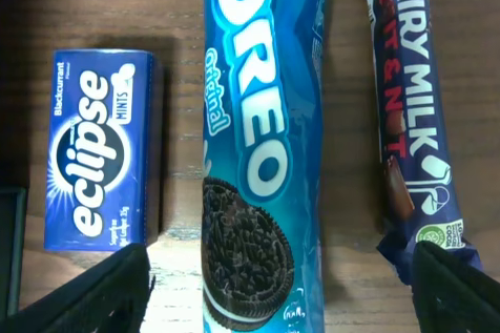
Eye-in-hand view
> Distance from the jaw tips to the Oreo packet at (262,115) along the approach axis (cm)? Digits only.
3.1
> left/right distance from the fingertips to the Oreo packet at (262,115)
Answer in cm. Digits only. Positive means left.
0.4
> How much up or down, in gripper terms, separates the jaws' aim from the Oreo packet at (262,115) (cm)? Digits only. Positive means down.
-3.4
